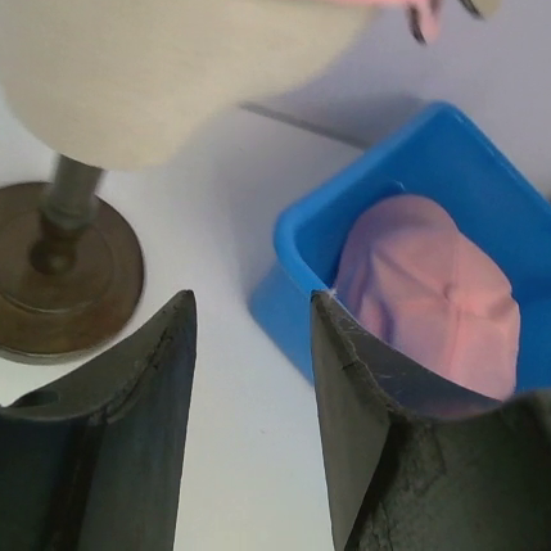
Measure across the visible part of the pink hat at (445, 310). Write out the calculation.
Real size ≈ 21.4 cm
Edge pixels: (357, 222), (514, 379)
Apparent size = √((514 - 357)² + (379 - 222)²) = 222 px
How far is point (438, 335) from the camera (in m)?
0.411
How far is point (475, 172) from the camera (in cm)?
63.4
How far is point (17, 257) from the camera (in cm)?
37.6
